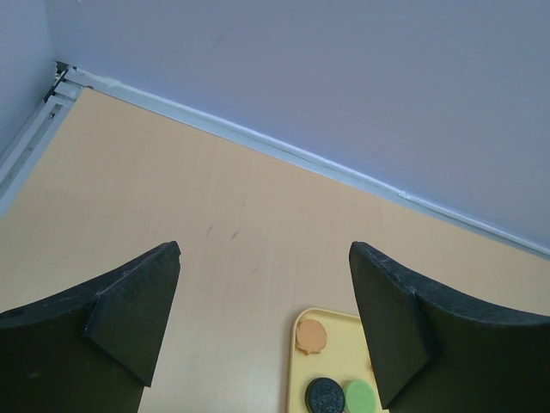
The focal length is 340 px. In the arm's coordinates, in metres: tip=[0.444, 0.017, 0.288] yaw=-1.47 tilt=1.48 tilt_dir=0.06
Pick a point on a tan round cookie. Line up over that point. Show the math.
Tan round cookie: at (310, 330)
Going straight down, the gripper lands at: (172, 354)
Offset right in the image: about 0.164 m
Offset up in the image: about 0.037 m
Image right, in the arm's axes = (cos(yaw), sin(yaw)) = (cos(-1.47), sin(-1.47)) = (0.101, -0.995)
Image up, in the arm's axes = (-sin(yaw), cos(yaw)) = (0.995, 0.101)
Move = offset right * image right + offset up * image up = 0.164 * (0.101, -0.995) + 0.037 * (0.995, 0.101) = (0.053, -0.159) m
Goal = tip + move = (0.444, 0.017) + (0.053, -0.159) = (0.497, -0.142) m
Distance to move = sqrt(0.053^2 + (-0.159)^2) = 0.168 m
Lined up already (within 0.02 m)? 0.168 >= 0.02, so no
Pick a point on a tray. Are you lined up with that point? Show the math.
Tray: at (342, 361)
Going straight down, the gripper lands at: (172, 354)
Offset right in the image: about 0.213 m
Offset up in the image: about 0.005 m (measured in the arm's xy plane; from this camera angle, the point appears below the landing spot)
Image right, in the arm's axes = (cos(yaw), sin(yaw)) = (cos(-1.47), sin(-1.47)) = (0.101, -0.995)
Image up, in the arm's axes = (-sin(yaw), cos(yaw)) = (0.995, 0.101)
Move = offset right * image right + offset up * image up = 0.213 * (0.101, -0.995) + 0.005 * (0.995, 0.101) = (0.026, -0.211) m
Goal = tip + move = (0.444, 0.017) + (0.026, -0.211) = (0.470, -0.194) m
Distance to move = sqrt(0.026^2 + (-0.211)^2) = 0.213 m
Lined up (within 0.02 m)? 0.213 >= 0.02, so no
